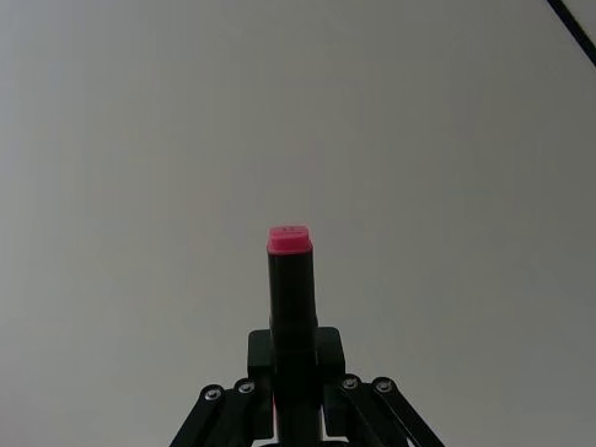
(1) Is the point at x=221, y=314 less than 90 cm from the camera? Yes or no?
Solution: yes
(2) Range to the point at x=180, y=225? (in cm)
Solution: approx. 35.0 cm
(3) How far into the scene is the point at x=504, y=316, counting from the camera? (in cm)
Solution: approx. 28.8 cm
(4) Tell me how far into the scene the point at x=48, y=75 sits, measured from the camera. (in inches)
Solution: approx. 12.8 in
